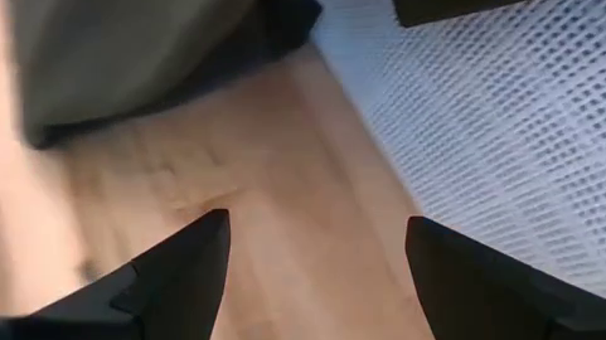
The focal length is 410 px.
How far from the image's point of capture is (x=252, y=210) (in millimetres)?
191

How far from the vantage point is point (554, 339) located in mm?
58

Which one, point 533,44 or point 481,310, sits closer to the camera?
point 481,310

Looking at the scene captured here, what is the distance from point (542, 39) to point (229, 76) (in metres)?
0.148

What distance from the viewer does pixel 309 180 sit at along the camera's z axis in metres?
0.210

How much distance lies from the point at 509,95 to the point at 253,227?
5.20 inches

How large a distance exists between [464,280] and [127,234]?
136 millimetres

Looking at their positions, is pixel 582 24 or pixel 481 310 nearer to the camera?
pixel 481 310

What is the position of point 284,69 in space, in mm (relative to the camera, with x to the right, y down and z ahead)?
(-11, -59, 239)

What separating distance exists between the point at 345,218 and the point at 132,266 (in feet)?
0.471

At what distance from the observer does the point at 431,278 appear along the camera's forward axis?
0.093 m

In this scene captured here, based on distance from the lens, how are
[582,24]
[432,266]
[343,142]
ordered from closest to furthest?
[432,266] → [582,24] → [343,142]

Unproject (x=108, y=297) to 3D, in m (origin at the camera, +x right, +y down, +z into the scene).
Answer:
(-0.029, 0.019, 0.059)

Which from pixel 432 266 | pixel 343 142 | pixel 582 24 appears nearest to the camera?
pixel 432 266

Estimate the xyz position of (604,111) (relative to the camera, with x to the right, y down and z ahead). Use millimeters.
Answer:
(118, -23, 166)

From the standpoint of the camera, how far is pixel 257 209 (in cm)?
19.2

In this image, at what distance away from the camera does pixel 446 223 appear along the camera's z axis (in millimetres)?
239

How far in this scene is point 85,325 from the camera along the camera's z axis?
0.134 feet

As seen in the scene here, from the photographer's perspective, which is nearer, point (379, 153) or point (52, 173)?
point (52, 173)

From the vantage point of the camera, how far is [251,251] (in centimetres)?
18.2

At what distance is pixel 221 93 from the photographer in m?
0.216

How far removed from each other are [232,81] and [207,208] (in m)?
0.076
